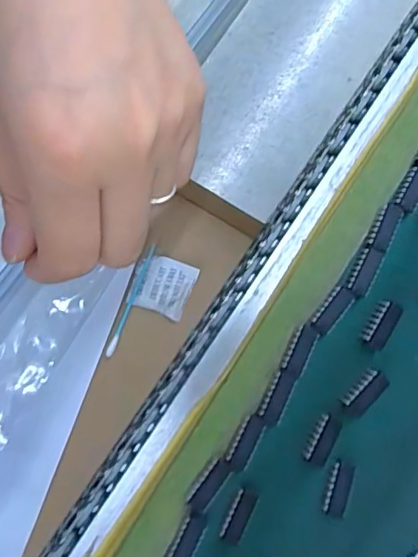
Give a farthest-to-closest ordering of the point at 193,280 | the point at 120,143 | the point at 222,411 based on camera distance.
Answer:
the point at 193,280
the point at 222,411
the point at 120,143

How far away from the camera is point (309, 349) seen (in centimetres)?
20.0

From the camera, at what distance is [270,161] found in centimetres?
32.7

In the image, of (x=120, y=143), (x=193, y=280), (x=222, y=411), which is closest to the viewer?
(x=120, y=143)

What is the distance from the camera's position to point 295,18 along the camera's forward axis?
330mm

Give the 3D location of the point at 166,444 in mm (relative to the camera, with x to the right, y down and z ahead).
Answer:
(-18, 62, 206)

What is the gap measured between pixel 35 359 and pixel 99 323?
0.044m

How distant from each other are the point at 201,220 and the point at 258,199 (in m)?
0.041

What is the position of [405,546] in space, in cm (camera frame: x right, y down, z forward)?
(7.0, 9.5, 21.3)

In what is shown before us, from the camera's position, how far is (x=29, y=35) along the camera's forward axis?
0.122 metres

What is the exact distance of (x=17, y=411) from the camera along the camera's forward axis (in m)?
0.302

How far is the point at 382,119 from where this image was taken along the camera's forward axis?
218 mm

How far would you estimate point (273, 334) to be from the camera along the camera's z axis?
0.667 feet

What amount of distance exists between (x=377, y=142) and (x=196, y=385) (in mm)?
128

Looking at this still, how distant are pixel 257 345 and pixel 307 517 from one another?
6.3 centimetres

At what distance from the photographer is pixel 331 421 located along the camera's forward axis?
20.5cm

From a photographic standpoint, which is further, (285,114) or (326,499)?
(285,114)

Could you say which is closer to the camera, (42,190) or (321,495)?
(42,190)

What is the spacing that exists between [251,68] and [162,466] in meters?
0.251

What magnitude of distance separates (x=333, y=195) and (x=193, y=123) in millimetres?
80

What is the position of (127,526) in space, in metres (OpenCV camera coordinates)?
(-0.032, 0.090, 0.202)

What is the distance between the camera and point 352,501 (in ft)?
0.685

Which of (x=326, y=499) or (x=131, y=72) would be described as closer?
(x=131, y=72)
